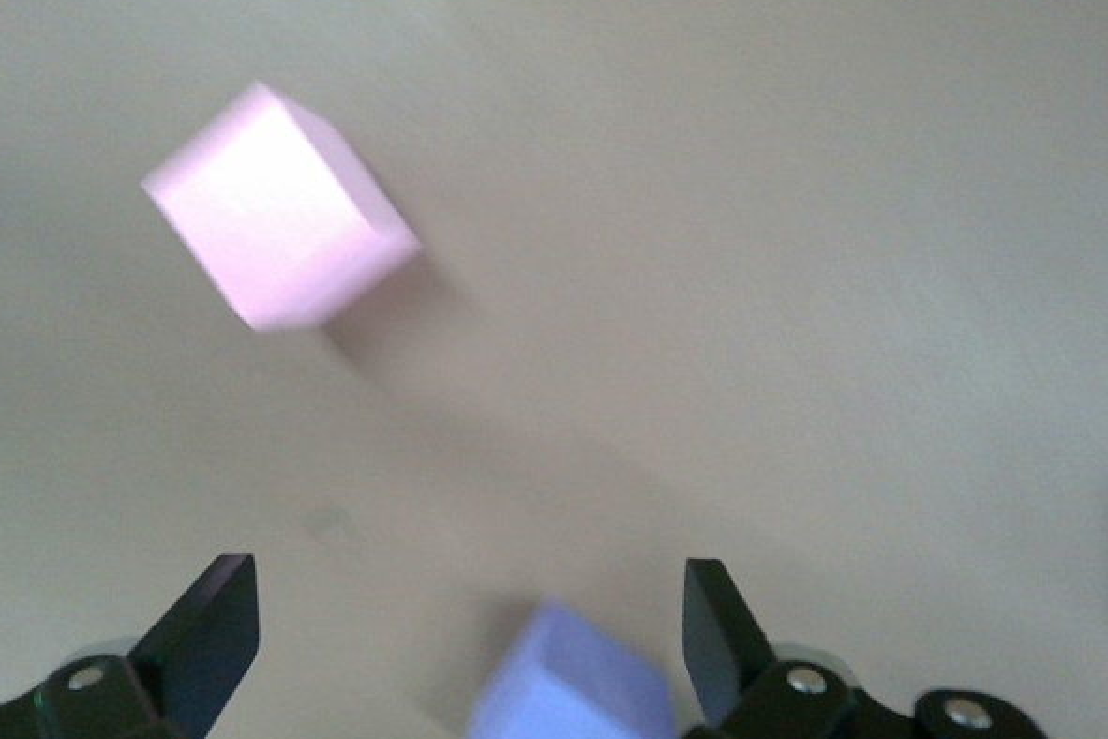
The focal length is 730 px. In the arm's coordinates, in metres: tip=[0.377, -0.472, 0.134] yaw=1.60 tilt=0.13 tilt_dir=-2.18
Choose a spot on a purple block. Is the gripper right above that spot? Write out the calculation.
Purple block: pixel (282, 214)
Spot straight below the gripper: (527, 467)
Error right in the picture ≈ -0.080 m
Error up in the picture ≈ 0.101 m
Picture right, in the arm's axes = (cos(yaw), sin(yaw)) = (cos(1.60), sin(1.60)) = (-0.029, 1.000)
Picture up, in the arm's axes = (-sin(yaw), cos(yaw)) = (-1.000, -0.029)
Move = error right × picture right + error up × picture up = -0.080 × (-0.029, 1.000) + 0.101 × (-1.000, -0.029) = (-0.099, -0.083) m
Target = tip + move = (0.377, -0.472) + (-0.099, -0.083) = (0.278, -0.555) m
Length of the move = √((-0.099)² + (-0.083)²) = 0.129 m
Lined up (within 0.02 m)? 0.129 ≥ 0.02, so no
